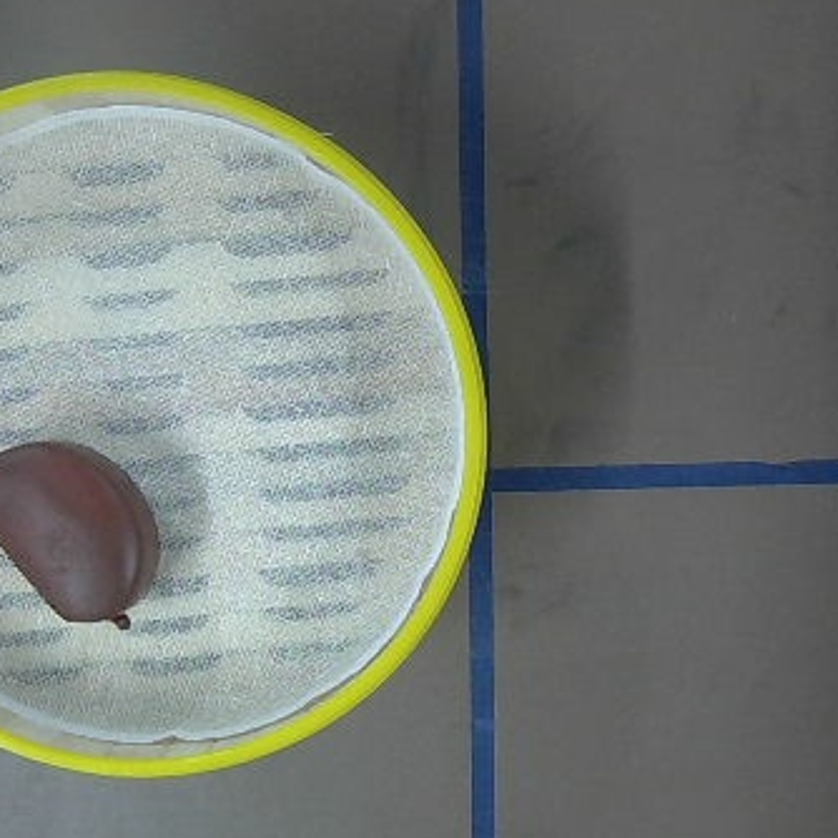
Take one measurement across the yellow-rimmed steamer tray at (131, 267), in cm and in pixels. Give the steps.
Physical span ≈ 22.7 cm
Edge pixels: (127, 74), (127, 774)
Apparent span = 774 - 74 = 700 px
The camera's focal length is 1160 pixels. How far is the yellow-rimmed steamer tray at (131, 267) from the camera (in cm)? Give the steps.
Depth = focal length * physical span / apparent span = 1160 * 22.7 / 700 = 37.6 cm
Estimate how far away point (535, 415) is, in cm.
47.5
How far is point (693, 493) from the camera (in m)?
0.480
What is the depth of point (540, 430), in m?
0.476
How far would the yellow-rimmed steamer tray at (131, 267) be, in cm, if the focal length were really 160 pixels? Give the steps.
Depth = focal length * physical span / apparent span = 160 * 22.7 / 700 = 5.2 cm
